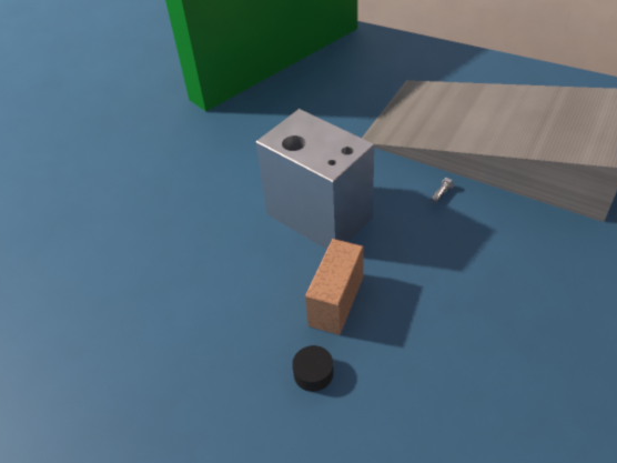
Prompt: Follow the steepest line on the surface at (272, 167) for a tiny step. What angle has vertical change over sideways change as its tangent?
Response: 90°

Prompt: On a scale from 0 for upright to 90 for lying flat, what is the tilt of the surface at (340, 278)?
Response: 90°

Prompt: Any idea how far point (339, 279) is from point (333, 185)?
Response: 6.1 centimeters

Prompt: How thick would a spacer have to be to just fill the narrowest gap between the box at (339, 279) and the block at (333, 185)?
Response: 1.4 centimeters

